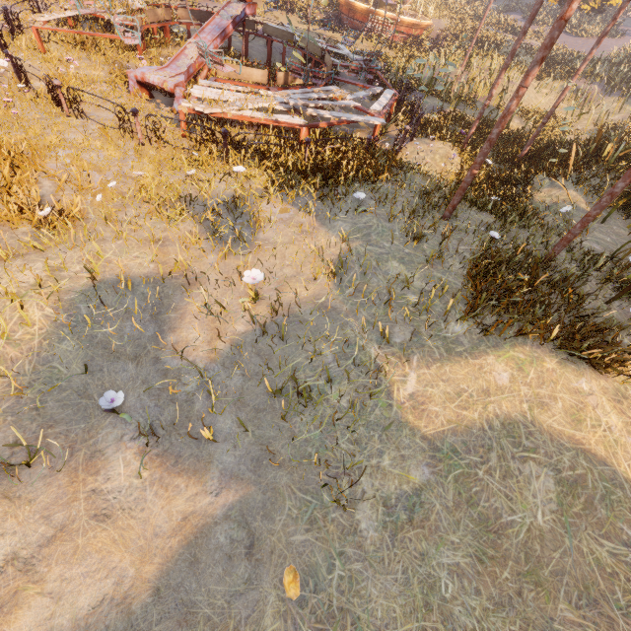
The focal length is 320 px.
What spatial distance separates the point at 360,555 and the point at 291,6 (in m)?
31.6

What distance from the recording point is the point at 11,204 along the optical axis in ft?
18.1

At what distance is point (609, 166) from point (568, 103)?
14.9 meters

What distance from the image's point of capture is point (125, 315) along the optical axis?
4480 mm

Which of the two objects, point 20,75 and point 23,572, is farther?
point 20,75

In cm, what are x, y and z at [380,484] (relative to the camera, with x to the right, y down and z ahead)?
(70, 184, 343)

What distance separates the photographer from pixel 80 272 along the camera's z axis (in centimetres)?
464

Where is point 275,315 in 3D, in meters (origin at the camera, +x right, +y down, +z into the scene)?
(-0.60, 0.01, 4.76)

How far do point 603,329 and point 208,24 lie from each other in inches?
523

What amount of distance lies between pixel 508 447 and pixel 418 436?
3.68ft

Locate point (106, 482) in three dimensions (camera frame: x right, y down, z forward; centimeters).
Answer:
(-210, 169, 318)

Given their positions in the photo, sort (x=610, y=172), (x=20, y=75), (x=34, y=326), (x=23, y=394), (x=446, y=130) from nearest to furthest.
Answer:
(x=23, y=394), (x=34, y=326), (x=20, y=75), (x=610, y=172), (x=446, y=130)

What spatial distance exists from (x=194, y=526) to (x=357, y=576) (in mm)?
1586

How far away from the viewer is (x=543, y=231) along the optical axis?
295 inches

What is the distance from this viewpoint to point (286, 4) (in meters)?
21.9

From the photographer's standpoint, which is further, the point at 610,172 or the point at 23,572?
the point at 610,172

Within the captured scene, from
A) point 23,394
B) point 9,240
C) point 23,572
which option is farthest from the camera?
point 9,240

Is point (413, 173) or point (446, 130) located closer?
point (413, 173)

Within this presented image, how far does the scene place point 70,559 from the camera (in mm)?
2732

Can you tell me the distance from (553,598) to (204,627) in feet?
10.3

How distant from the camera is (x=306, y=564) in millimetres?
2912

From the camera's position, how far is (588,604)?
2959 mm

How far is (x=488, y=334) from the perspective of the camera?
467 cm
